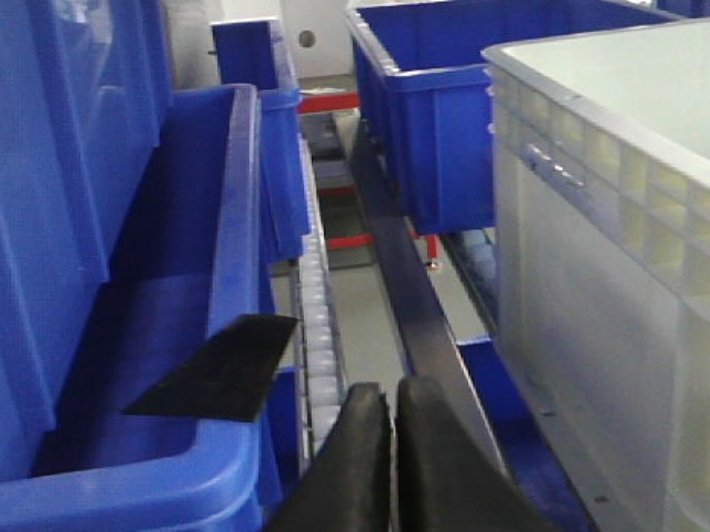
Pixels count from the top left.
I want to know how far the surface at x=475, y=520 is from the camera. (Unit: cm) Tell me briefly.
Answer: The depth is 8.1 cm.
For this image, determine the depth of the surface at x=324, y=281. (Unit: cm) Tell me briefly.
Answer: Around 74.0 cm.
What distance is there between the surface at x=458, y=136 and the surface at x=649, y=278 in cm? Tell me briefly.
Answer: I'd say 45.5 cm.
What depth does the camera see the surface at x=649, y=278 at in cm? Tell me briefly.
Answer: Maybe 32.0 cm.
